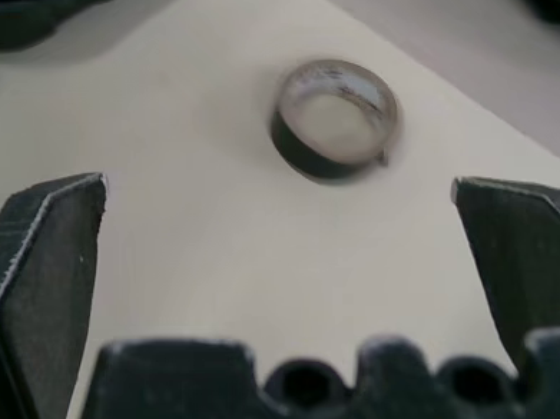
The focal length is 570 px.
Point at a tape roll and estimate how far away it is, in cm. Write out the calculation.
Pixel: (325, 79)
Edges: (277, 104), (395, 138)
Span in the image = sqrt((395 - 277)**2 + (138 - 104)**2) = 123 px
Actual span ~ 4.9 cm
Depth = focal length * actual span / span in the image = 570 * 4.9 / 123 = 22.7 cm
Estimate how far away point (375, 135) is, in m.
0.23
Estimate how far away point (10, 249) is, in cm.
6.6
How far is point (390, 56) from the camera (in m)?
0.27
